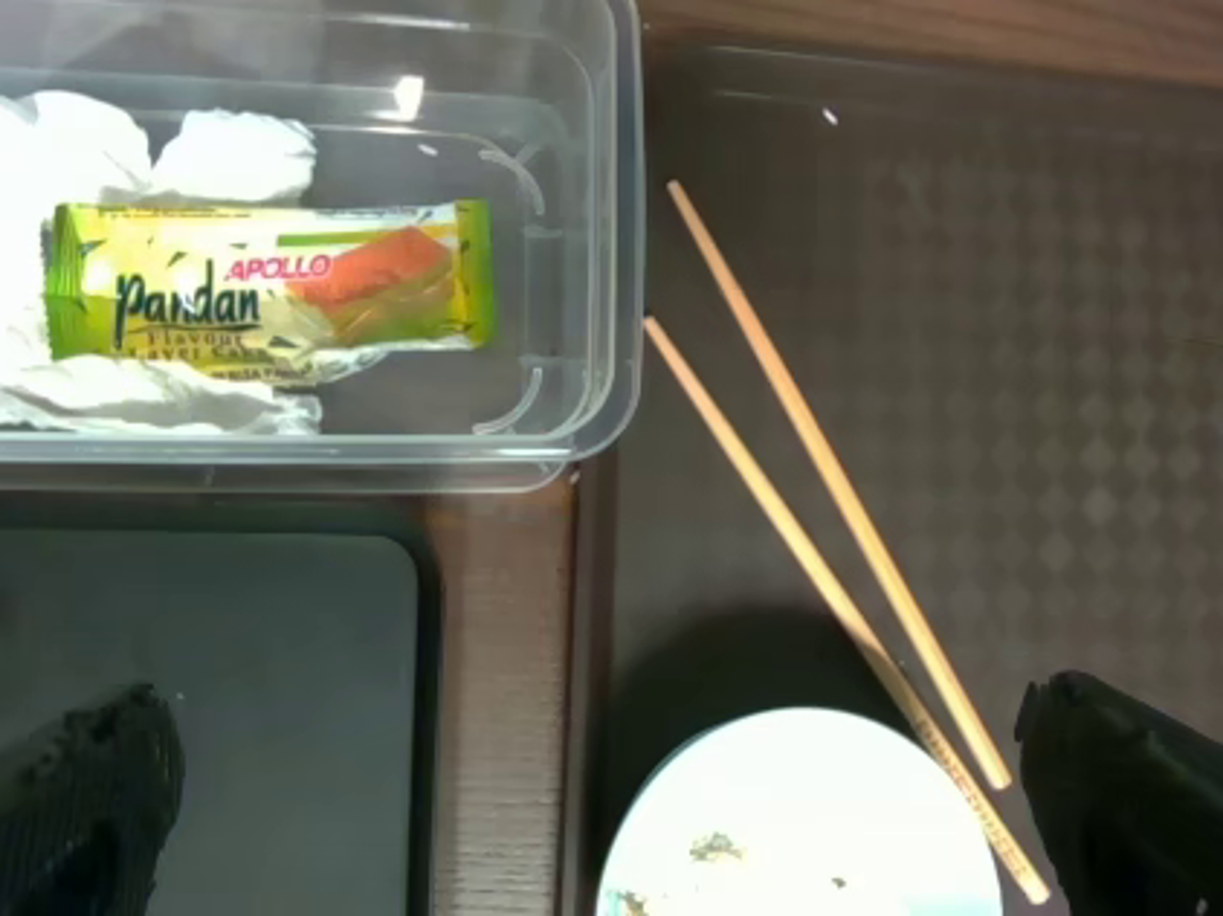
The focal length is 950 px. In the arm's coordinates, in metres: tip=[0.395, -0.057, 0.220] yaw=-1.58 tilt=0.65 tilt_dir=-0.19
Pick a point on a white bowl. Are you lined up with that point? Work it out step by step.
White bowl: at (801, 815)
Spot straight below the gripper: (495, 613)
Gap right in the image: about 0.100 m
Gap up in the image: about -0.063 m
Image right, in the arm's axes = (cos(yaw), sin(yaw)) = (cos(-1.58), sin(-1.58)) = (-0.009, -1.000)
Image up, in the arm's axes = (-sin(yaw), cos(yaw)) = (1.000, -0.009)
Move = gap right * image right + gap up * image up = 0.100 * (-0.009, -1.000) + (-0.063) * (1.000, -0.009) = (-0.064, -0.099) m
Goal = tip + move = (0.395, -0.057) + (-0.064, -0.099) = (0.331, -0.156) m
Length of the move = sqrt((-0.064)^2 + (-0.099)^2) = 0.118 m
Lined up (within 0.02 m)? 0.118 >= 0.02, so no
